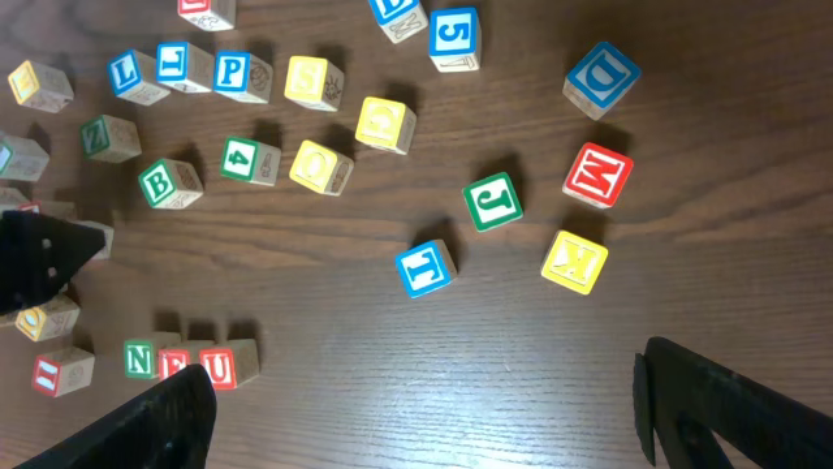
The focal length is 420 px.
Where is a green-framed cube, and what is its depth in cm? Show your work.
Position in the image: (490, 196)
Edges: (470, 211), (516, 193)
Size in pixels = √((516 - 470)² + (211 - 193)²) = 49 px
Physical size ≈ 3.0 cm
Depth = focal length · physical size / size in pixels = 420 · 3.0 / 49 = 25.7 cm
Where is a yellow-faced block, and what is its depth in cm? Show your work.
Position in the image: (577, 255)
Edges: (550, 252), (599, 273)
Size in pixels = √((599 - 550)² + (273 - 252)²) = 53 px
Physical size ≈ 3.0 cm
Depth = focal length · physical size / size in pixels = 420 · 3.0 / 53 = 23.8 cm
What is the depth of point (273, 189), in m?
0.34
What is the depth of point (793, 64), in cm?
24.4
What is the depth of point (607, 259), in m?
0.27
